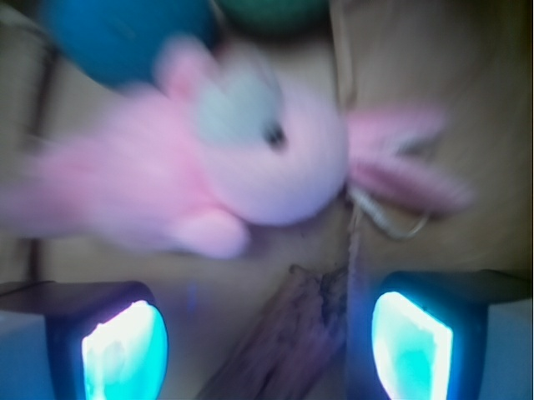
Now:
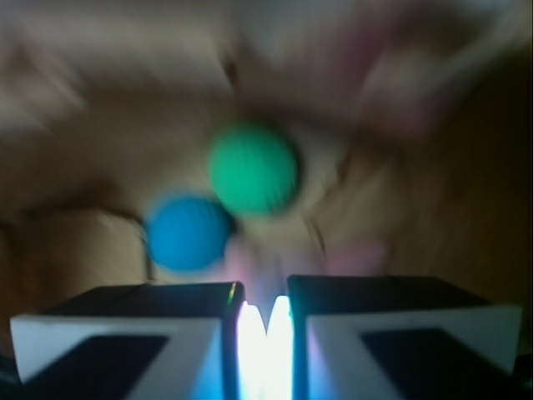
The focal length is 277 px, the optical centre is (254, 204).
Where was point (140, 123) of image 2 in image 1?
out of view
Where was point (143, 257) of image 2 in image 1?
[36, 99]
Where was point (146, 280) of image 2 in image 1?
[34, 140]
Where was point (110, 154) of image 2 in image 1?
out of view
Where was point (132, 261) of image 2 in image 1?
[18, 106]
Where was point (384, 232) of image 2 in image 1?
[449, 70]
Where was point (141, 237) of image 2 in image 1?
[38, 63]
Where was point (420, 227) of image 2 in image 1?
[501, 70]
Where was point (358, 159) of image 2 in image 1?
out of view
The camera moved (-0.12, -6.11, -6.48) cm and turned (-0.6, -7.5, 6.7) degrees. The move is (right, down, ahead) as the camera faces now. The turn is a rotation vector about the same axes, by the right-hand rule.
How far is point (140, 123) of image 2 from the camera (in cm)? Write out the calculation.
In image 1: out of view, so can't triangulate
Estimated depth ≈ 13.8 cm
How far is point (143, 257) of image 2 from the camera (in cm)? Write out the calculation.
In image 1: (36, 99)
Lens distortion: too large to triangulate
Estimated depth ≈ 16.3 cm
